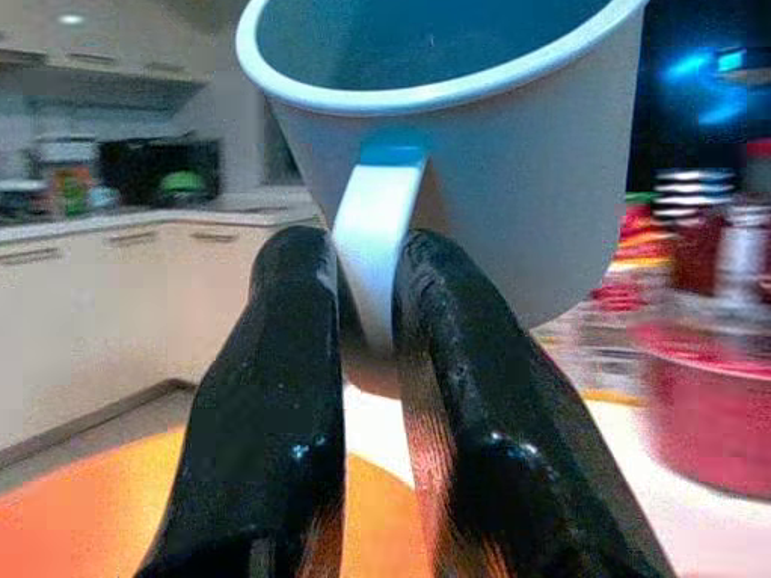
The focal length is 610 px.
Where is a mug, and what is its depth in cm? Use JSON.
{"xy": [441, 56], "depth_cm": 16.9}
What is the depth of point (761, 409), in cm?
34.7
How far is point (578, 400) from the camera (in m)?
0.064
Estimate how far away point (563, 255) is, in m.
0.135
